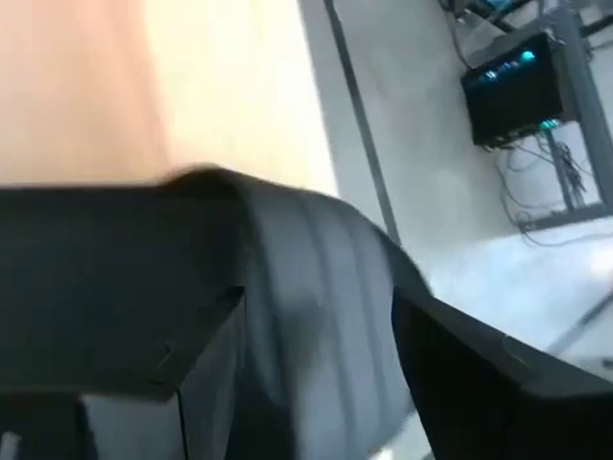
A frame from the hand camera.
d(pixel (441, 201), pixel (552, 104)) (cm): 78.2
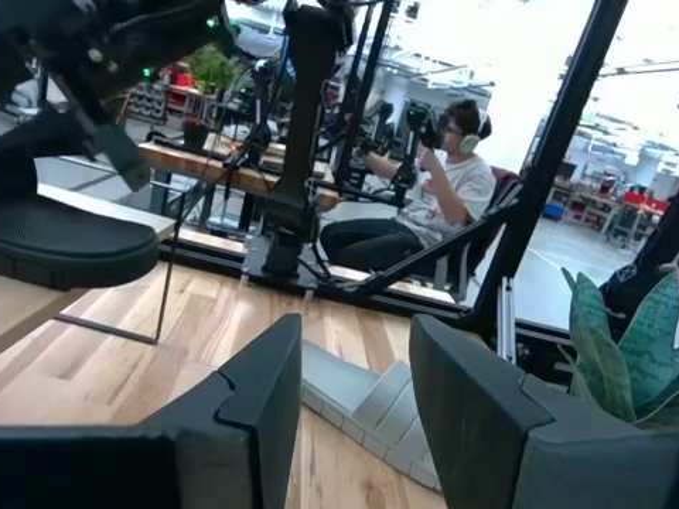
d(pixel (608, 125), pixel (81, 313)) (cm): 458.6
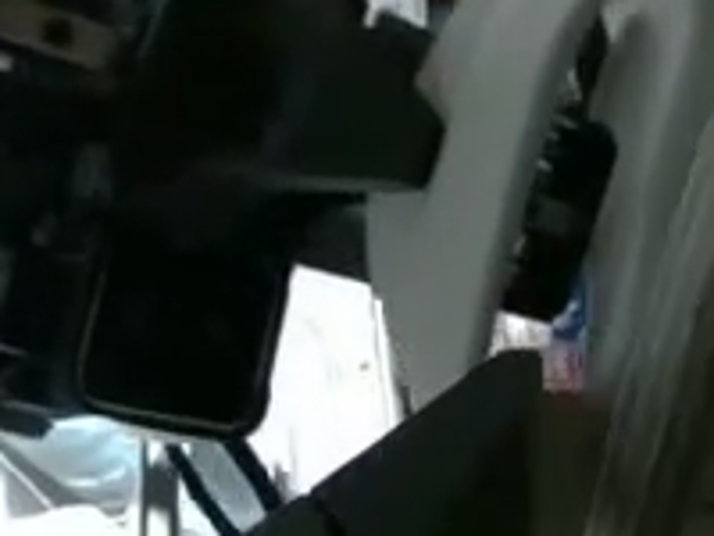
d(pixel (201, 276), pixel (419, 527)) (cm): 22.1
